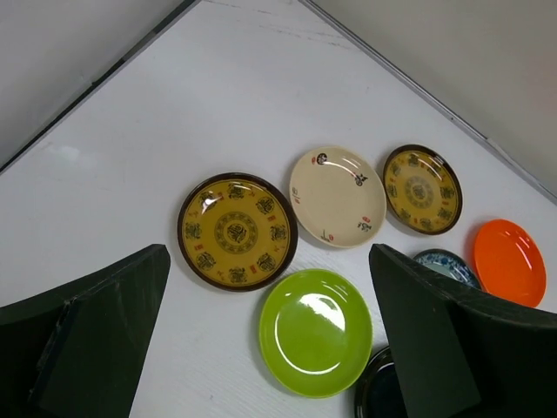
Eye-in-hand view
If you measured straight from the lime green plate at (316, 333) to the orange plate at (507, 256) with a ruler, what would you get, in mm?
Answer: approximately 369 mm
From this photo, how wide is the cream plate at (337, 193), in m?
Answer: approximately 0.151 m
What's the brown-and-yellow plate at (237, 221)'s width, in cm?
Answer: approximately 15.1 cm
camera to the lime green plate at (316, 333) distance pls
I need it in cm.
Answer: approximately 43.1 cm
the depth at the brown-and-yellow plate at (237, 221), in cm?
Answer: approximately 44.0 cm
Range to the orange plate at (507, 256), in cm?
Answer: approximately 56.4 cm
